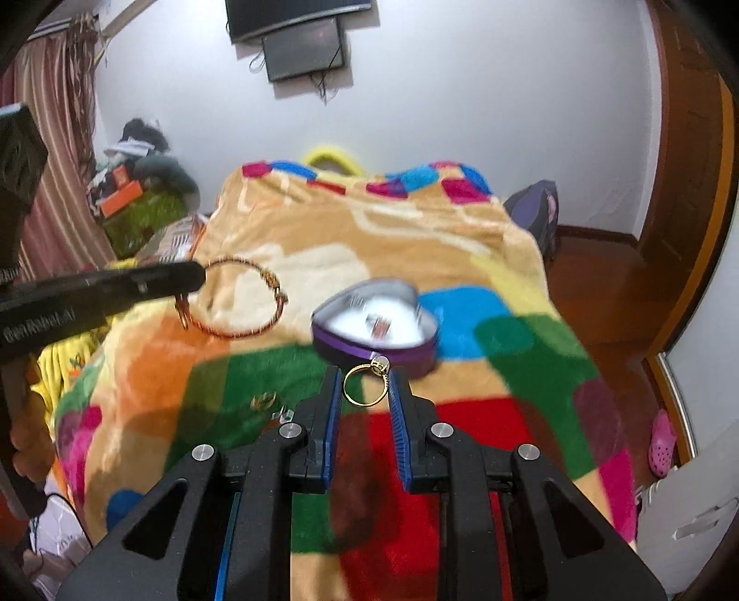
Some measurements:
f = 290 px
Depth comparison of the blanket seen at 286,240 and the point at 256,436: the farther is the blanket seen at 286,240.
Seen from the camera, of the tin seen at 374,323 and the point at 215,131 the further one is the point at 215,131.
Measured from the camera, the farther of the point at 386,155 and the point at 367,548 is the point at 386,155.
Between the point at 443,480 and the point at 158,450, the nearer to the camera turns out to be the point at 443,480.
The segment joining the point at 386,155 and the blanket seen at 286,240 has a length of 116.5 cm.
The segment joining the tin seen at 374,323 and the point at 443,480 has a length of 17.3 cm.
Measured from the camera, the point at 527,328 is 23.8 cm away.
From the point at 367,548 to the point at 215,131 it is 184.5 cm.
